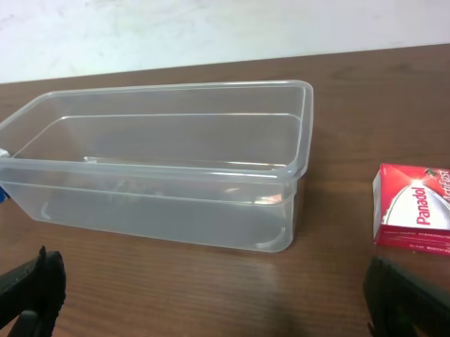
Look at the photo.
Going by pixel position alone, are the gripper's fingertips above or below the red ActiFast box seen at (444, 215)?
below
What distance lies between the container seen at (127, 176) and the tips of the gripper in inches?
5.6
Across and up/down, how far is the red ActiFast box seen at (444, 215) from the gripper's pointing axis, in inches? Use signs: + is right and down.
(6.5, 2.0)
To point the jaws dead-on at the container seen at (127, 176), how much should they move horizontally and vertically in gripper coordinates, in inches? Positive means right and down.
(-2.5, 1.0)
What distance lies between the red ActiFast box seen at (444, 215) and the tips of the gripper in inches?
8.1
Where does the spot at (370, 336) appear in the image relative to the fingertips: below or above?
below
